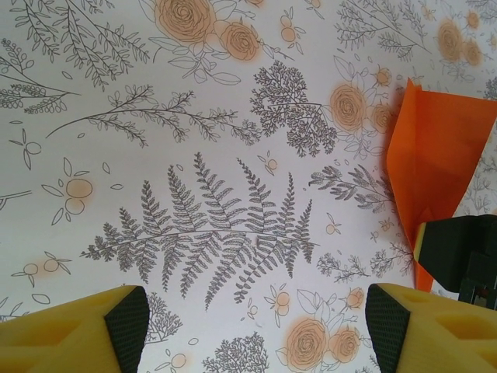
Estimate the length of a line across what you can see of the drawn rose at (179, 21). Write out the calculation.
True size ≈ 3.9 cm
Endpoints: (156, 21), (214, 21)
Apparent size = 214 - 156 = 58 px
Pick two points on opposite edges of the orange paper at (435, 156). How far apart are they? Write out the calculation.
True size ≈ 13.8 cm
Endpoints: (410, 242), (453, 95)
Apparent size = √((453 - 410)² + (242 - 95)²) = 153 px
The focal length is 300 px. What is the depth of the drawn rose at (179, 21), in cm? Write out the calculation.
Depth = focal length · true size / apparent size = 300 · 3.9 / 58 = 20.2 cm
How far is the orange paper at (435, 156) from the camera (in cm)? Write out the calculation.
Depth = focal length · true size / apparent size = 300 · 13.8 / 153 = 27.1 cm
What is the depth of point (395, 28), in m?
0.287
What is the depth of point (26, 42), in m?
0.160
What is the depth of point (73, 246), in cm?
16.7
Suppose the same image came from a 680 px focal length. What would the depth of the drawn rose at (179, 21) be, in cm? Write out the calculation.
Depth = focal length · true size / apparent size = 680 · 3.9 / 58 = 45.7 cm
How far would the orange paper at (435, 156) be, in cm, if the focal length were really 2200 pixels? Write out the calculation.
Depth = focal length · true size / apparent size = 2200 · 13.8 / 153 = 198.4 cm
